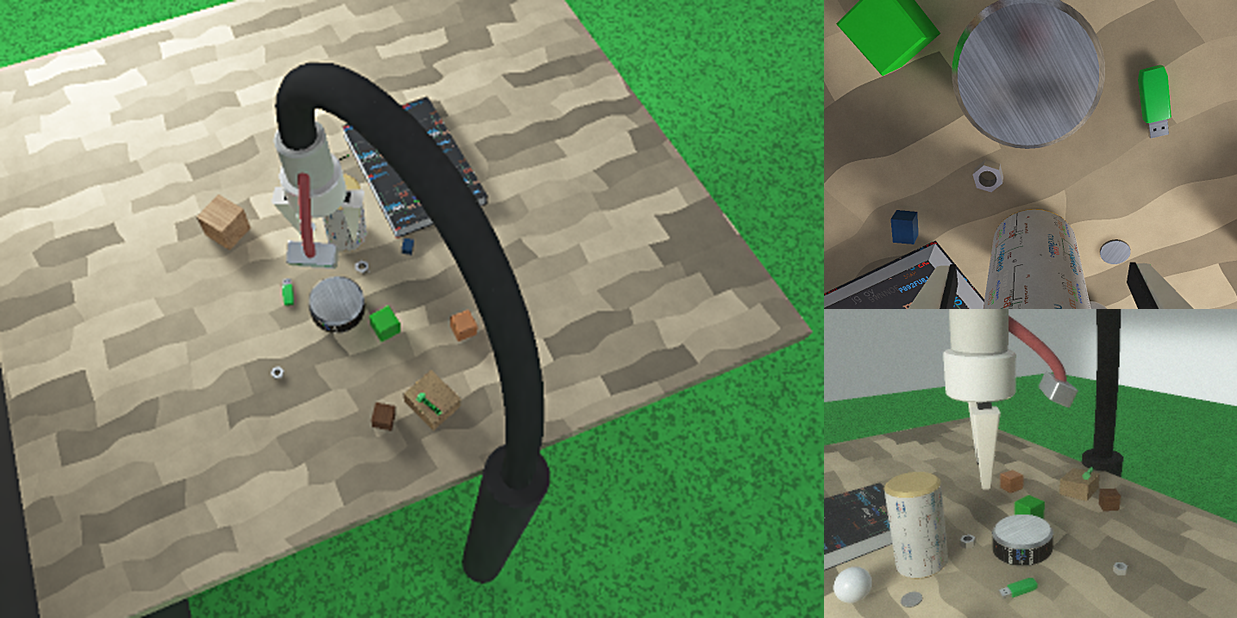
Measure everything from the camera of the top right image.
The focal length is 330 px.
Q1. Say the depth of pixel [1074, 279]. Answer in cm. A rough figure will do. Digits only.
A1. 20

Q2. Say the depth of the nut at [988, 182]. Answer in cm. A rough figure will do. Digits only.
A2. 24

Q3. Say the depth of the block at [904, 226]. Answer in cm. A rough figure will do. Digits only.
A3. 24

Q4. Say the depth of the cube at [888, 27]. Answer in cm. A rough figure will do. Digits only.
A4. 17

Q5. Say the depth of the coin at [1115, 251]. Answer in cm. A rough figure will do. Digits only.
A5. 27

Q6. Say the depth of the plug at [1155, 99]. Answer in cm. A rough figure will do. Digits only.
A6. 21

